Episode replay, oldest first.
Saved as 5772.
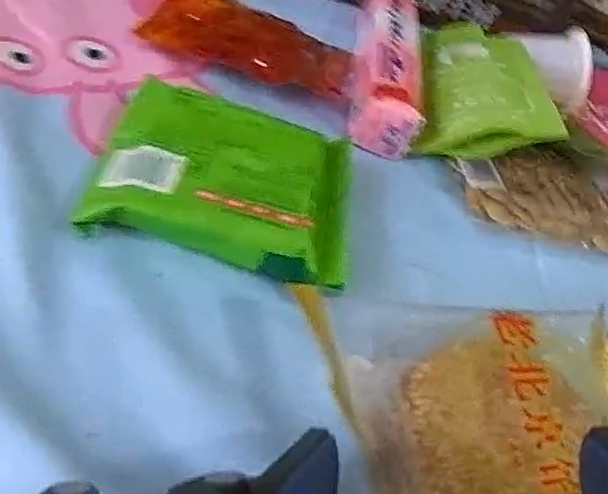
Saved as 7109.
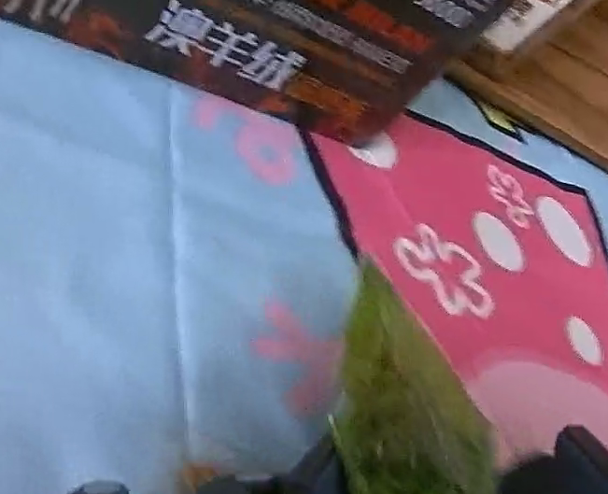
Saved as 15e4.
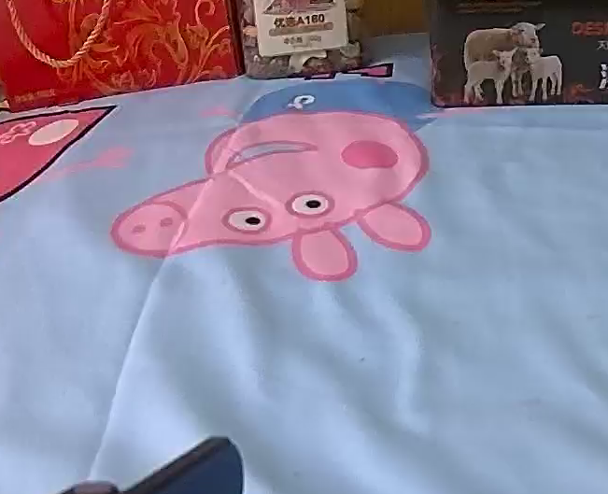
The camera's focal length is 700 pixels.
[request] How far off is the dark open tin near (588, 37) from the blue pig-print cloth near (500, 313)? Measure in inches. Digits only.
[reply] 7.9
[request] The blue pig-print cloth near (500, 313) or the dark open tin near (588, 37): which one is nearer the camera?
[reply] blue pig-print cloth
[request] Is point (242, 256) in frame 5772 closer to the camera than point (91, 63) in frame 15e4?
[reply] yes
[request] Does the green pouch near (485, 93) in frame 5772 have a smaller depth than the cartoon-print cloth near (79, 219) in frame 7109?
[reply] no
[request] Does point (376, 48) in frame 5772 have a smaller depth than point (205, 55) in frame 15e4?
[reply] yes
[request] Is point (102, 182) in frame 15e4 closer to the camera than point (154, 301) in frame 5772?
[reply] no
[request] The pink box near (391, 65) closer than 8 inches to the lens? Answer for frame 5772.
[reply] no
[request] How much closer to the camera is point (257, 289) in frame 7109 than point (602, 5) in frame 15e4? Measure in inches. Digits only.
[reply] 6.5
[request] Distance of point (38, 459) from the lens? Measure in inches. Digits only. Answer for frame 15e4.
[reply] 8.9
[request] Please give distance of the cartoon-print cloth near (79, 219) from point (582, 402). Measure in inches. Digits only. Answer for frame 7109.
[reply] 7.5
